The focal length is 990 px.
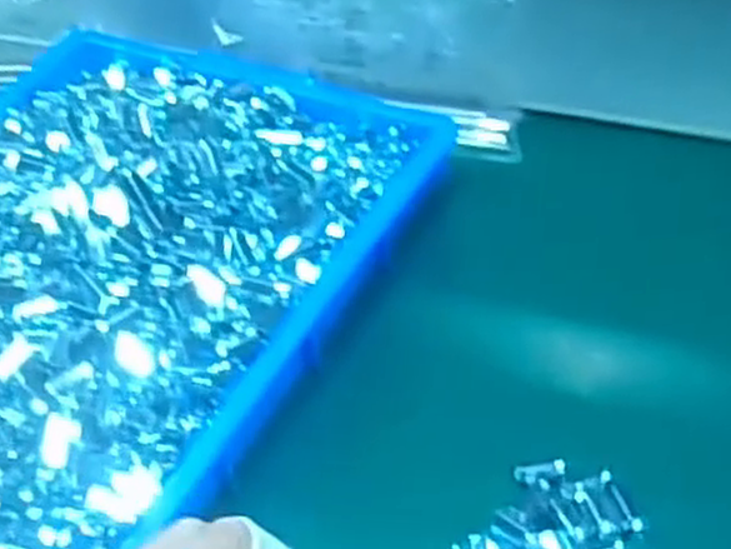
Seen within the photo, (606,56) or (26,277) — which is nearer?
(26,277)

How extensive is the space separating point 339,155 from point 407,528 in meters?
0.227

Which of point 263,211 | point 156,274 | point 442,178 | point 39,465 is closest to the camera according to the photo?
point 39,465

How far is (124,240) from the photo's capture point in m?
0.469

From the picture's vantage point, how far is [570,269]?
0.624 metres

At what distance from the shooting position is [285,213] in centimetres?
52.3

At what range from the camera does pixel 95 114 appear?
567 mm

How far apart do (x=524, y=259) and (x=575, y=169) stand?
0.063m

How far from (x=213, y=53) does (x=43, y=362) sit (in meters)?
0.291

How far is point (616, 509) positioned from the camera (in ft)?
1.428

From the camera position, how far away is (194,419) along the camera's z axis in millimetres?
444

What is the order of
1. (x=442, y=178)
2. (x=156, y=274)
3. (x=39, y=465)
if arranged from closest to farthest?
1. (x=39, y=465)
2. (x=156, y=274)
3. (x=442, y=178)

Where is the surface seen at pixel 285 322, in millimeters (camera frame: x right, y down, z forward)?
(-39, 23, 476)

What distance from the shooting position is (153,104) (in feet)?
1.877

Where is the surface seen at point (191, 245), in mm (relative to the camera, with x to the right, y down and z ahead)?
(-86, -14, 485)

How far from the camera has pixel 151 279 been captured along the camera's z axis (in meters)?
0.464

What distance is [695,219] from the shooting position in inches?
23.43

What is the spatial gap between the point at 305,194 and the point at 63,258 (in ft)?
0.462

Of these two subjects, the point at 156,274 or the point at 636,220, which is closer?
the point at 156,274

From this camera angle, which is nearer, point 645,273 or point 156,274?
point 156,274

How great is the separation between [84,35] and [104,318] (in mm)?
304

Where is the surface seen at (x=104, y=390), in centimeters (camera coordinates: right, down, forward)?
(-11.4, 5.1, 42.7)

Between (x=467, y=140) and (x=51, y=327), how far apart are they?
303 mm
